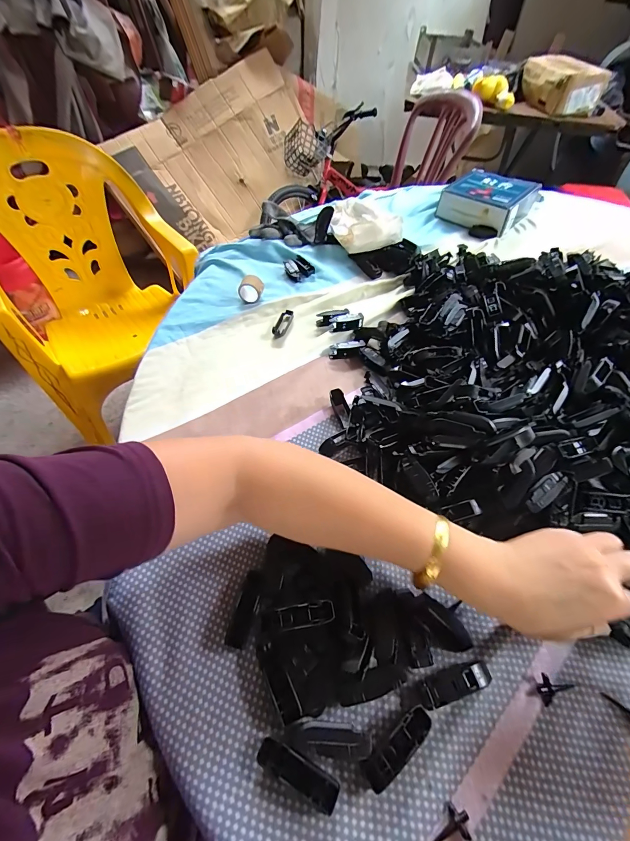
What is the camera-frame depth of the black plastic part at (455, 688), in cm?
26.1
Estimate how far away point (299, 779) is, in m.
0.225
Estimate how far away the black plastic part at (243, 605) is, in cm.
29.3
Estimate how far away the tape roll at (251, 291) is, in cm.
53.2
